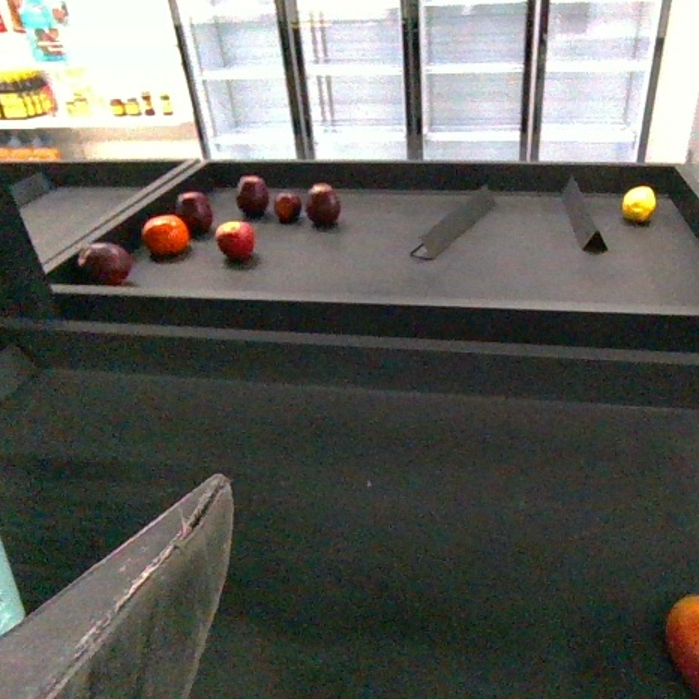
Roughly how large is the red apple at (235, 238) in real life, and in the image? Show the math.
True span: about 7.7 cm
Edge pixels: (235, 221), (235, 263)
Apparent span = 263 - 221 = 42 px
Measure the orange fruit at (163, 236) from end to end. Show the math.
True span: about 8.1 cm
Edge pixels: (145, 243), (187, 229)
Apparent span = sqrt((187 - 145)^2 + (243 - 229)^2) = 44 px
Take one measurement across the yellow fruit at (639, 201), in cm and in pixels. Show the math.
True span: about 7.8 cm
Edge pixels: (639, 186), (639, 224)
Apparent span = 224 - 186 = 38 px
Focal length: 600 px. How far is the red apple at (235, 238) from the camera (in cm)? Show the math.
Distance from the camera = focal length * true span / apparent span = 600 * 7.7 / 42 = 110.0 cm
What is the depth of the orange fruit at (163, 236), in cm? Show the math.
Distance from the camera = focal length * true span / apparent span = 600 * 8.1 / 44 = 110.5 cm
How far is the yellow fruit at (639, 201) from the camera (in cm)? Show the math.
Distance from the camera = focal length * true span / apparent span = 600 * 7.8 / 38 = 123.2 cm
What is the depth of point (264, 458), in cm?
68.2
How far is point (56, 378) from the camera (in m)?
0.84
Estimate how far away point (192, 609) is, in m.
0.08
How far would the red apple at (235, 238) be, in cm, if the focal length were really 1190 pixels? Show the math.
Distance from the camera = focal length * true span / apparent span = 1190 * 7.7 / 42 = 218.2 cm
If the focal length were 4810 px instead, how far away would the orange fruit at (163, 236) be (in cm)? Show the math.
Distance from the camera = focal length * true span / apparent span = 4810 * 8.1 / 44 = 885.5 cm
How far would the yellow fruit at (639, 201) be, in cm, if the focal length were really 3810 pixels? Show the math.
Distance from the camera = focal length * true span / apparent span = 3810 * 7.8 / 38 = 782.1 cm
